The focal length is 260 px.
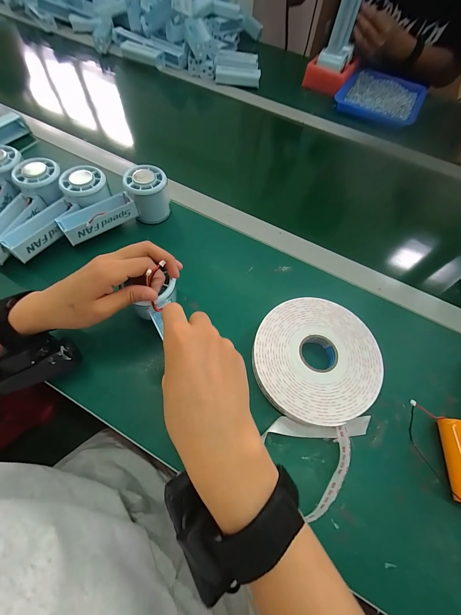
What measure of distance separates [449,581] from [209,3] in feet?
3.495

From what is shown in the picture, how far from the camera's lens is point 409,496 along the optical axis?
0.250m

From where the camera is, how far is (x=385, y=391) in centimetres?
29.2

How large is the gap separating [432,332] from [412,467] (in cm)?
16.8

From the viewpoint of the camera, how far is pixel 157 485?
35.9 cm

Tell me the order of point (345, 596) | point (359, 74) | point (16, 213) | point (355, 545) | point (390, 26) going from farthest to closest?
point (359, 74) > point (390, 26) > point (16, 213) > point (355, 545) > point (345, 596)

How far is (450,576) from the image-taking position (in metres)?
0.222

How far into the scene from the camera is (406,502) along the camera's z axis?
0.247 metres

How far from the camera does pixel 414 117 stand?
0.556 metres

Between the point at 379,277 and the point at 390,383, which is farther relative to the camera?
the point at 379,277

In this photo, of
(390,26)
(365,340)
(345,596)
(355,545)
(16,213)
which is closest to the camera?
(345,596)

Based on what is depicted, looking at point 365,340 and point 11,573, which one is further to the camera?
point 365,340

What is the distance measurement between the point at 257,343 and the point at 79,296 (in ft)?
0.596

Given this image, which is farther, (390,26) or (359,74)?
(359,74)

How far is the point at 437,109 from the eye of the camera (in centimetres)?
75.4

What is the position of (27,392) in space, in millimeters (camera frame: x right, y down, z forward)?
(-625, 263, 805)

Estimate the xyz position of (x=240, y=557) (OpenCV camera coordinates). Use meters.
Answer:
(0.005, 0.134, 0.139)

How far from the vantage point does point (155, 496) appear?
1.145 ft

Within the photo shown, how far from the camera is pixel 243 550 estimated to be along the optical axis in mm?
139

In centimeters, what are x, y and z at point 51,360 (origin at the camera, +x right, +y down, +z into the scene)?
(-16.8, 5.0, 24.6)

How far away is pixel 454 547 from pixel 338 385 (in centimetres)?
16.3

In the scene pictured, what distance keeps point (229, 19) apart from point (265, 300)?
783 millimetres

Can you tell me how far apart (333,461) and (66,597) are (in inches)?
8.87
